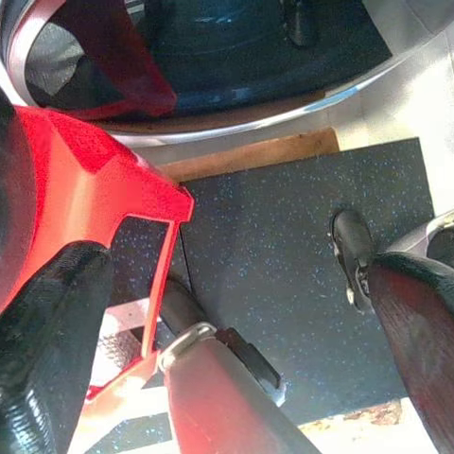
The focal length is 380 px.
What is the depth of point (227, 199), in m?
0.679
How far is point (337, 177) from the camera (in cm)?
68.7
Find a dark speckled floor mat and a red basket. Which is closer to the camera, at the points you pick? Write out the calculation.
Dark speckled floor mat: at (297, 274), depth ≈ 69.3 cm
Red basket: at (90, 189), depth ≈ 25.5 cm
Compare the depths: 25.5 < 69.3
Closer: red basket
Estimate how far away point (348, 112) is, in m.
0.761
